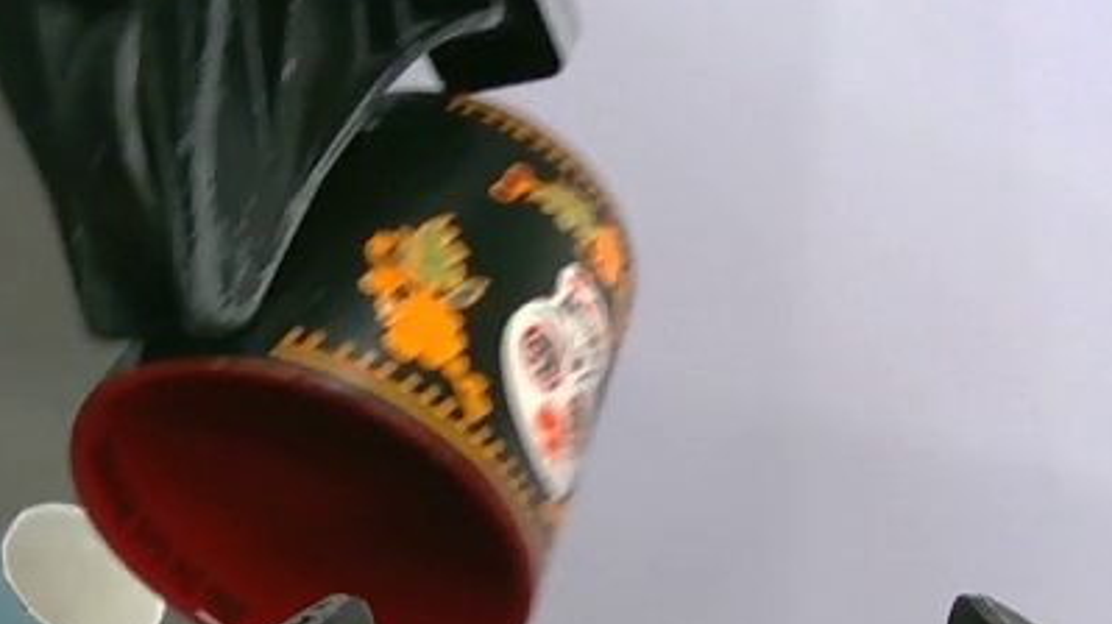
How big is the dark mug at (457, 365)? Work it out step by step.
Physical size ≈ 13.9 cm
Endpoints: (197, 620), (613, 213)
Size in the image = √((613 − 197)² + (620 − 213)²) = 582 px
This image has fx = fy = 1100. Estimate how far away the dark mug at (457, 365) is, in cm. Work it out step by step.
Depth = focal length × physical size / size in the image = 1100 × 13.9 / 582 = 26.3 cm
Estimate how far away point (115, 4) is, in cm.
19.9
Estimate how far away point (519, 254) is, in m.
0.24
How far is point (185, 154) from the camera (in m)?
0.19
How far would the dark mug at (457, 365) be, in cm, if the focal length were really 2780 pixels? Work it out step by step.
Depth = focal length × physical size / size in the image = 2780 × 13.9 / 582 = 66.4 cm
